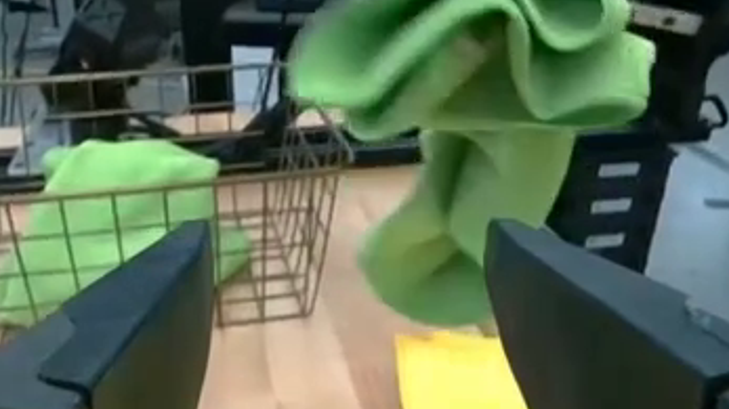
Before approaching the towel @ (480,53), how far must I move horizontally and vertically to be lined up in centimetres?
Right 5.4 cm and up 0.7 cm
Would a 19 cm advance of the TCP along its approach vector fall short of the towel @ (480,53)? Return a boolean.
False
